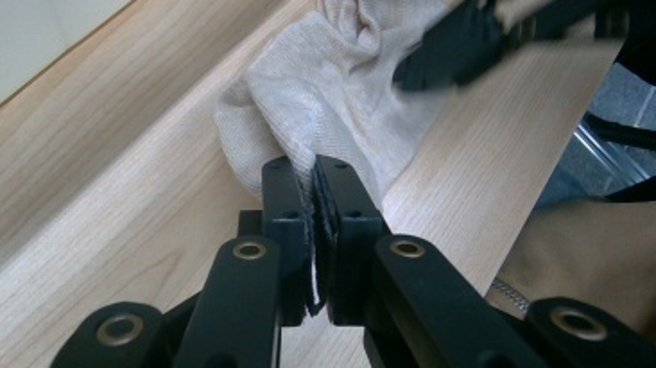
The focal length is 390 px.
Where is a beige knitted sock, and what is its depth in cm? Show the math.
Location: (359, 117)
Opposite edges: (268, 44), (417, 145)
Size in pixels = √((417 - 268)² + (145 - 44)²) = 180 px
Physical size ≈ 8.6 cm
Distance from the camera = focal length × physical size / size in pixels = 390 × 8.6 / 180 = 18.6 cm
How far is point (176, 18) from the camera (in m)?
0.172
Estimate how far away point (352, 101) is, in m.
0.182
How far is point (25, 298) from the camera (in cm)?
13.7
